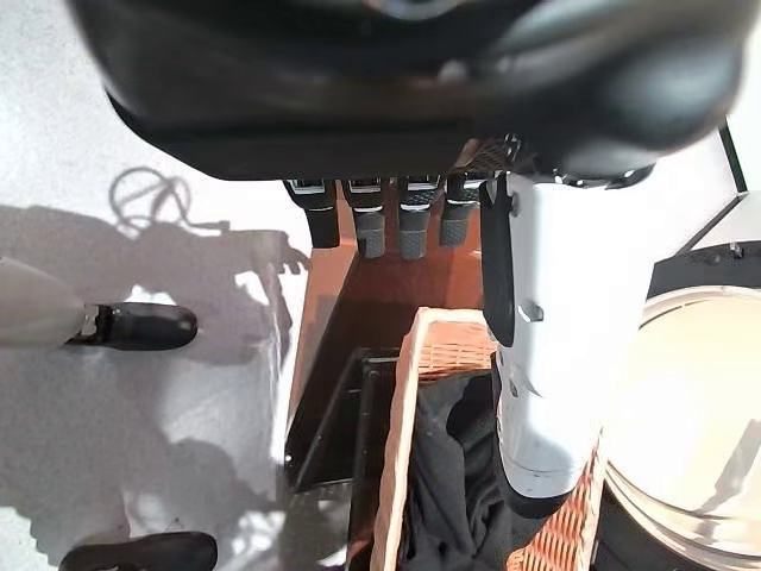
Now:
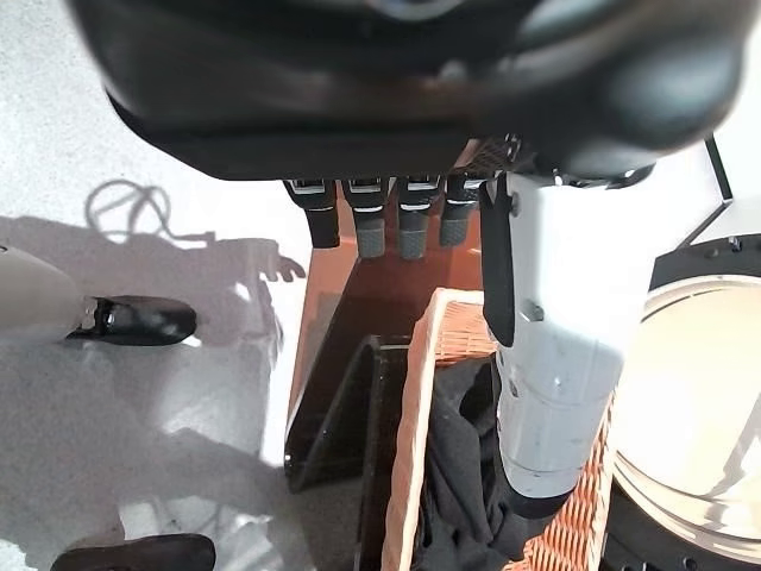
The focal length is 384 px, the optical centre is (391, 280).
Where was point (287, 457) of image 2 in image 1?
[287, 457]
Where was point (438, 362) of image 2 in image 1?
[426, 375]
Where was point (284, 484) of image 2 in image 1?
[284, 484]
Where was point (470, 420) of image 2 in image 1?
[454, 436]
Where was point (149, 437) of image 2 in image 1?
[152, 438]
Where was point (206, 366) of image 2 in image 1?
[207, 370]
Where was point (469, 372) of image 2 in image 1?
[457, 386]
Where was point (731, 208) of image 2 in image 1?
[745, 202]
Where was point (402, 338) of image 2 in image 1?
[392, 350]
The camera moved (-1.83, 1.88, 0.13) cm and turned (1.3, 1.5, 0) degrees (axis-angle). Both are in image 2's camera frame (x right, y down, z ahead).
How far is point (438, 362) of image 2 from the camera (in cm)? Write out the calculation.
In image 1: (426, 375)
Lens distortion: small
Without the rotation = (426, 375) rotated by (-1.3, -1.5, 0) degrees = (416, 384)
Parallax in x = 416 − 438 = -22 px
Pixels from centre = 416 − 391 = 25 px
Depth = (focal length × move right − pixels from centre × move ahead) / parallax = (384 × (-1.83) − 25 × 0.13) / (-22) = (-702.72 − 3.25) / (-22) = -705.97 / (-22) = 32.1 cm
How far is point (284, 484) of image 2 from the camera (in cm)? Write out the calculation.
In image 1: (284, 484)
Lens distortion: small
Without the rotation = (284, 484) rotated by (-1.3, -1.5, 0) degrees = (272, 497)
Parallax in y = 497 − 484 = 13 px
Pixels from centre = 497 − 280 = 217 px
Depth = (focal length × move down − pixels from centre × move ahead) / parallax = (384 × 1.88 − 217 × 0.13) / 13 = (721.92 − 28.21) / 13 = 693.71 / 13 = 53.4 cm
